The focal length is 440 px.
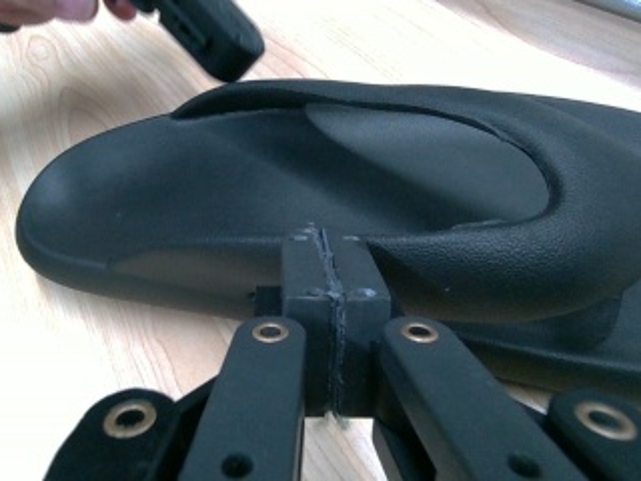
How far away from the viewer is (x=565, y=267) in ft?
0.281

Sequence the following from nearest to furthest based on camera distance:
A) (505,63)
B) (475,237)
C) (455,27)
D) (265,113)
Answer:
(475,237) → (265,113) → (505,63) → (455,27)

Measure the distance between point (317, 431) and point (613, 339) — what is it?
0.274 ft

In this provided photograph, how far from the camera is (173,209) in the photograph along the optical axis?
16.8cm

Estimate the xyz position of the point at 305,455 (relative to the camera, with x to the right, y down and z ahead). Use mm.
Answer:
(-5, 67, 136)

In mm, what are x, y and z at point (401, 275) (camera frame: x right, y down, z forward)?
(17, 7, 95)

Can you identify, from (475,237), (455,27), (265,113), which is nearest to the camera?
(475,237)

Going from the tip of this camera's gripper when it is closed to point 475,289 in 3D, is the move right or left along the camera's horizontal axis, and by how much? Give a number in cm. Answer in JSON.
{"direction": "right", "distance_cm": 3.2}

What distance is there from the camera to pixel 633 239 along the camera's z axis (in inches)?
3.44

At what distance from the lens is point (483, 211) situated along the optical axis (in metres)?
0.121

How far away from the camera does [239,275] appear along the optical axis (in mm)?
125

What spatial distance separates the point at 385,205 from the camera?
5.64 inches

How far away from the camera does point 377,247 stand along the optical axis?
0.096 meters

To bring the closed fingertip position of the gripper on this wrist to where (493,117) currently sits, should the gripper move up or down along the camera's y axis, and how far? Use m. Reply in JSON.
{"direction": "up", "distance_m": 0.035}

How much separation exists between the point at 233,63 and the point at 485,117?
0.365 feet

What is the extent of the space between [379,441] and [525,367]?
0.055 meters

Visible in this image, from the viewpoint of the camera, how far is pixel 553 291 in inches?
3.43

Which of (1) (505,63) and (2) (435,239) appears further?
(1) (505,63)

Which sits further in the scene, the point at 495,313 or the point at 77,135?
the point at 77,135

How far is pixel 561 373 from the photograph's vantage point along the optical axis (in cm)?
11.0

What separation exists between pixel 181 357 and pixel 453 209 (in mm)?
110

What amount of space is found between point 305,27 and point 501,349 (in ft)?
0.744

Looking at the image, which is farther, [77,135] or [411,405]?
[77,135]

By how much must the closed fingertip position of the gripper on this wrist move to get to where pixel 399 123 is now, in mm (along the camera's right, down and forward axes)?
(26, -44, 31)

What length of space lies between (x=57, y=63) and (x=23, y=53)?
4.6 cm

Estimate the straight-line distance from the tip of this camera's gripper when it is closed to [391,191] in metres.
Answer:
0.044

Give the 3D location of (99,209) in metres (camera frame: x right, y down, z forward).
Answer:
(-0.092, -0.013, 0.173)
